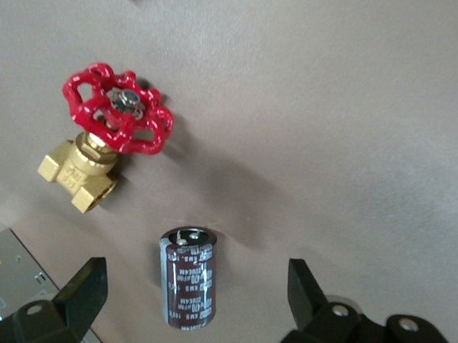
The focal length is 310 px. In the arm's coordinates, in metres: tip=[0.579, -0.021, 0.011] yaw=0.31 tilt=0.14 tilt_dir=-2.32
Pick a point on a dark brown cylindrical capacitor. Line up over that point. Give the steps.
Dark brown cylindrical capacitor: pixel (188, 260)
Spot straight below the gripper: (197, 275)
Error right in the picture ≈ -0.003 m
Error up in the picture ≈ 0.013 m
Picture right, in the arm's axes = (cos(yaw), sin(yaw)) = (cos(0.31), sin(0.31)) = (0.952, 0.305)
Picture up, in the arm's axes = (-sin(yaw), cos(yaw)) = (-0.305, 0.952)
Move = error right · picture right + error up · picture up = -0.003 · (0.952, 0.305) + 0.013 · (-0.305, 0.952) = (-0.007, 0.011) m
Goal = tip + move = (0.579, -0.021) + (-0.007, 0.011) = (0.572, -0.010) m
Distance to move = √((-0.007)² + 0.011²) = 0.013 m
Lined up before the move (within 0.02 m)? 0.013 < 0.02, so yes
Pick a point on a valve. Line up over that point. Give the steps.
Valve: pixel (121, 112)
Spot straight below the gripper: (197, 275)
Error right in the picture ≈ -0.028 m
Error up in the picture ≈ 0.087 m
Picture right, in the arm's axes = (cos(yaw), sin(yaw)) = (cos(0.31), sin(0.31)) = (0.952, 0.305)
Picture up, in the arm's axes = (-sin(yaw), cos(yaw)) = (-0.305, 0.952)
Move = error right · picture right + error up · picture up = -0.028 · (0.952, 0.305) + 0.087 · (-0.305, 0.952) = (-0.053, 0.074) m
Goal = tip + move = (0.579, -0.021) + (-0.053, 0.074) = (0.526, 0.053) m
Distance to move = √((-0.053)² + 0.074²) = 0.091 m
Lined up before the move (within 0.02 m)? 0.091 ≥ 0.02, so no
